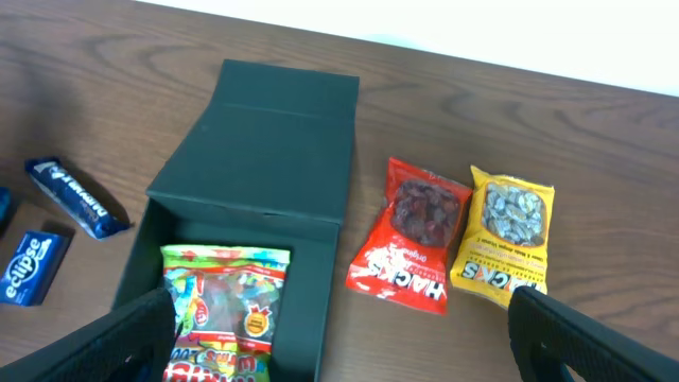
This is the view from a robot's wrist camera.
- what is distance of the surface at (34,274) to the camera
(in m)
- 0.37 metres
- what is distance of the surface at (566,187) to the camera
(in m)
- 0.46 metres
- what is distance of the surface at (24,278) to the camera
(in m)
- 0.36 metres
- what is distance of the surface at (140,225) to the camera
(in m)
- 0.34 metres
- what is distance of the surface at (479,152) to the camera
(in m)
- 0.47 metres
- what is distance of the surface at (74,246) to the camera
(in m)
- 0.40 metres
